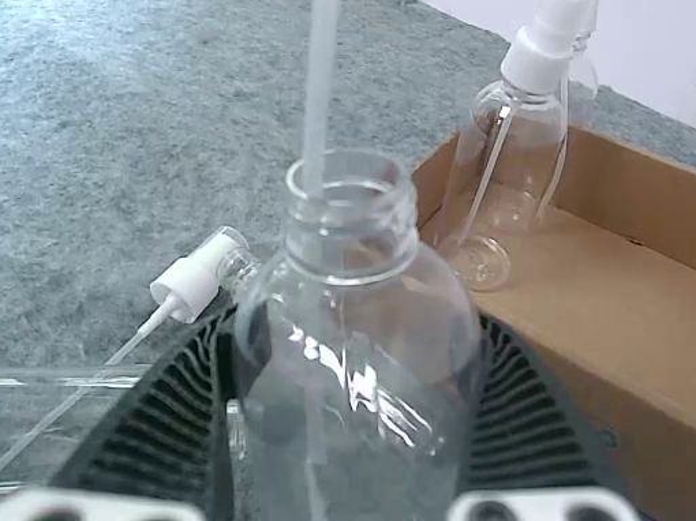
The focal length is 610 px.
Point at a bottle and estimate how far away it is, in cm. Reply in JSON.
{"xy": [512, 132], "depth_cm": 25.4}
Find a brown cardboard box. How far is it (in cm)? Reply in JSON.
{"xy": [648, 292], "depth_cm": 29.8}
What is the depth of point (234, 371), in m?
0.110
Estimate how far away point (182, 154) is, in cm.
33.6
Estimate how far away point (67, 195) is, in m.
0.300
